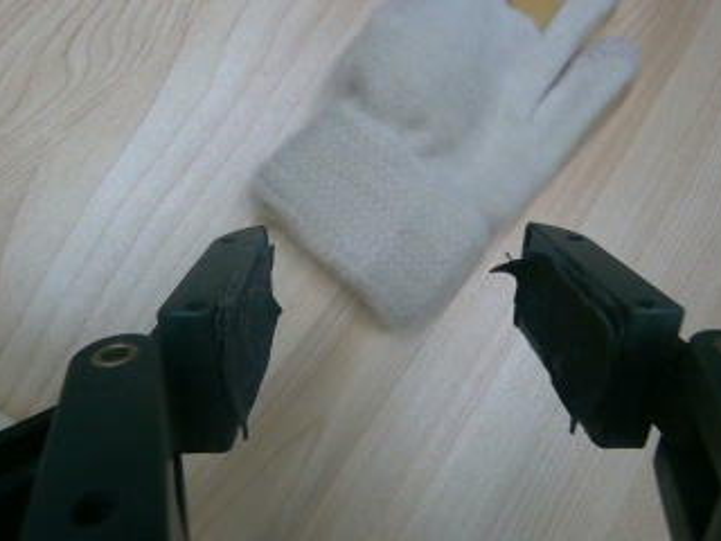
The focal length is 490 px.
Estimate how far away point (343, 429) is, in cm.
16.1
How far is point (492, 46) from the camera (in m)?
0.189
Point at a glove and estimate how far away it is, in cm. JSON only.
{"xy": [420, 163], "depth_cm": 17.1}
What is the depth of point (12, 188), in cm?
16.7
